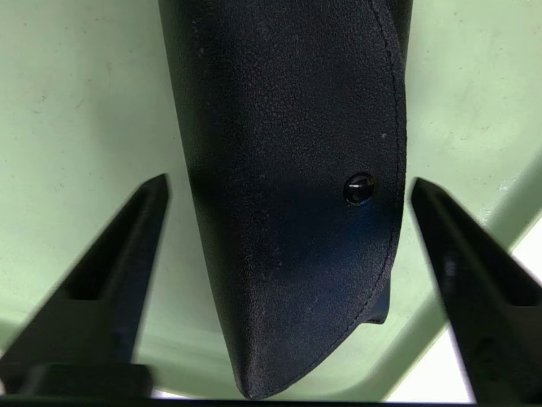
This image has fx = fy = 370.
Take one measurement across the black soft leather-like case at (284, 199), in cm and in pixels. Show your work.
Real span ~ 6.4 cm
Endpoints: (195, 199), (402, 199)
Span in the image = 402 - 195 = 207 px
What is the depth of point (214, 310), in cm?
17.1
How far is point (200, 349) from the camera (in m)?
0.182
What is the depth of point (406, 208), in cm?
14.8
